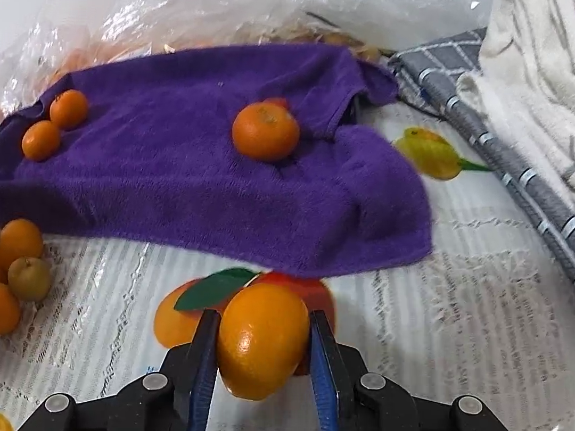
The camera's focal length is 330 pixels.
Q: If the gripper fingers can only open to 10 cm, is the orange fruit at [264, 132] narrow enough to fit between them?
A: yep
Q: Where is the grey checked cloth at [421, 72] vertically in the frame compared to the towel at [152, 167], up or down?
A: up
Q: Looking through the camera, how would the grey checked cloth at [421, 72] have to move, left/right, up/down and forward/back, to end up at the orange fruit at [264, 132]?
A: left 13.2 cm, down 7.8 cm and back 4.5 cm
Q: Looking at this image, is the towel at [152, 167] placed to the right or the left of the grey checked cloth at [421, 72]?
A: left
